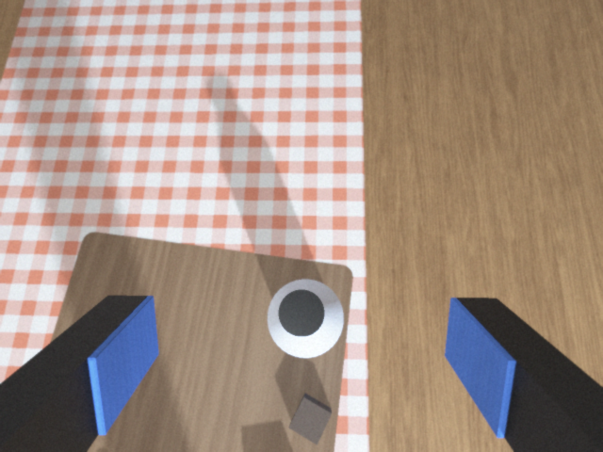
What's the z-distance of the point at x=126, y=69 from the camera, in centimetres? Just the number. 54.0
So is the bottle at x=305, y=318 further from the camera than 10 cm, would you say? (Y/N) Y
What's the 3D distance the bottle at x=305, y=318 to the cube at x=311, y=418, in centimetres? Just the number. 18.1
